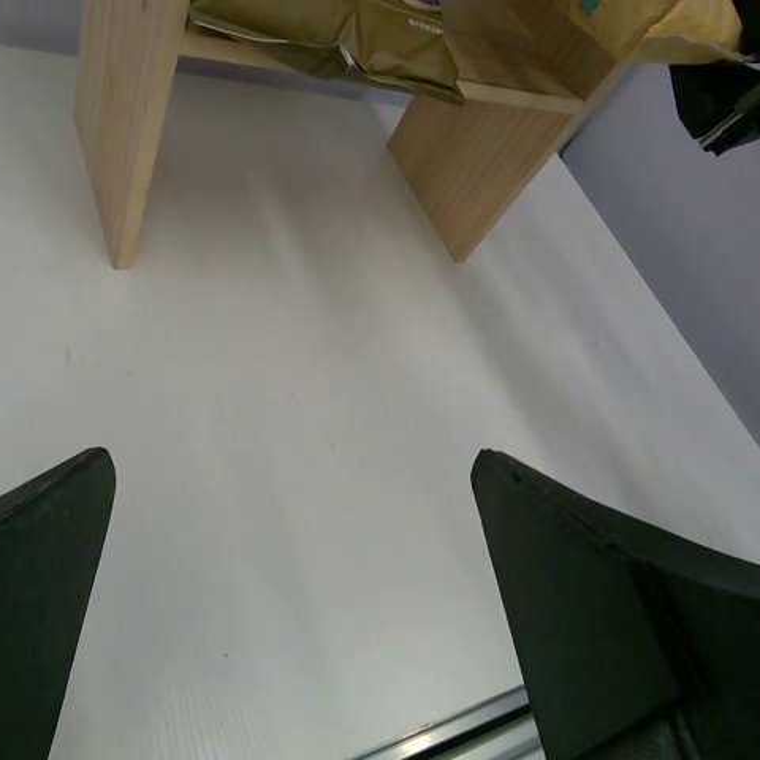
Q: Where's the shelf leg located at [130, 46] relative to the claw, left or right?
A: left
Q: How far forward until the jaws are level with the shelf leg located at [130, 46]? In mm, please. Roughly is fine.
A: 359 mm
